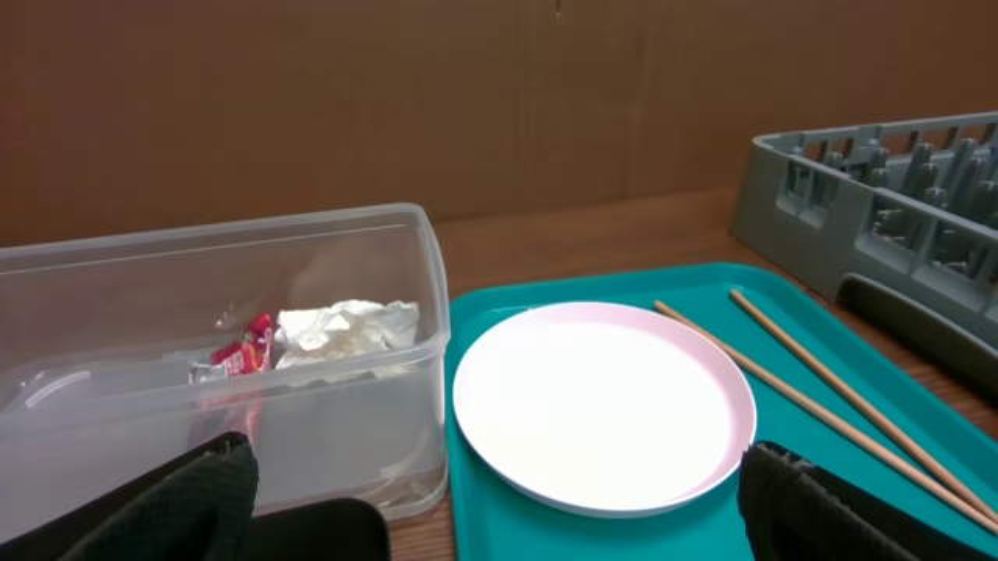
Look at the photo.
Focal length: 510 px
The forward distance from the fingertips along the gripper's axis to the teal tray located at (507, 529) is 11.0 cm.
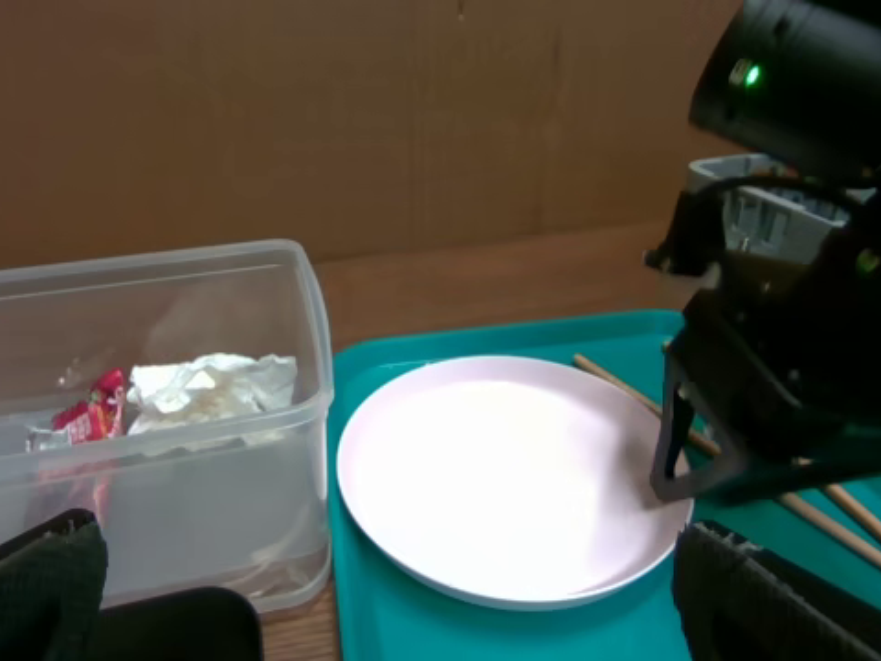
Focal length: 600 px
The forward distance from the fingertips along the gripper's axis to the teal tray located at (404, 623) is 11.0 cm.
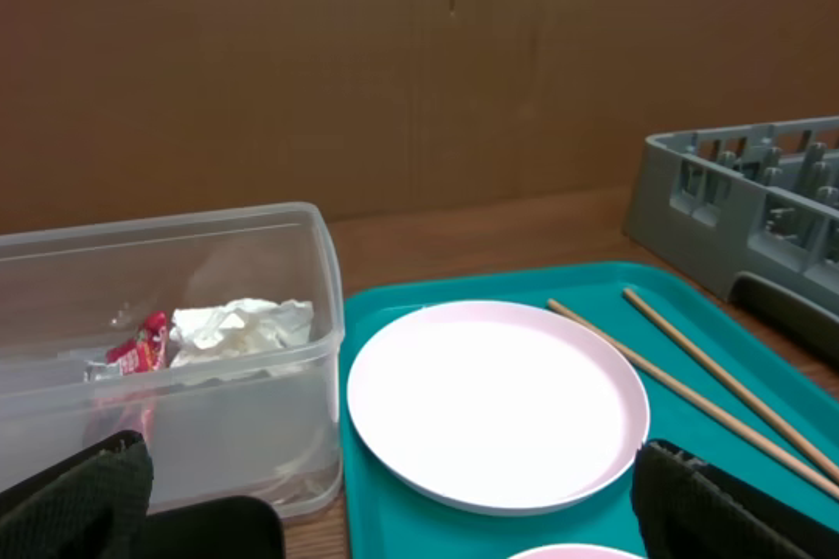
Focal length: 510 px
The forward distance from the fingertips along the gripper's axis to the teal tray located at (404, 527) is 11.0 cm.
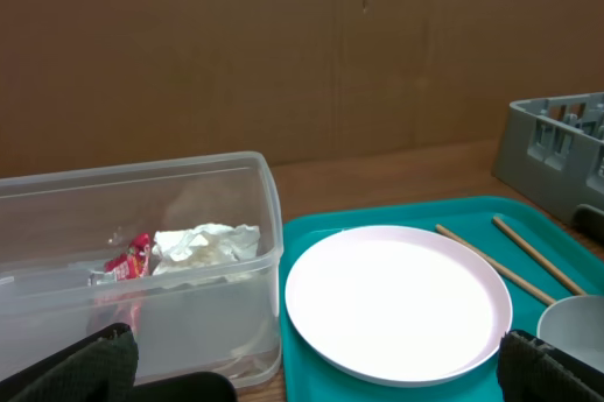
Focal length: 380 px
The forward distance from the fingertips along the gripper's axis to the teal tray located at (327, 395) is 11.0 cm.
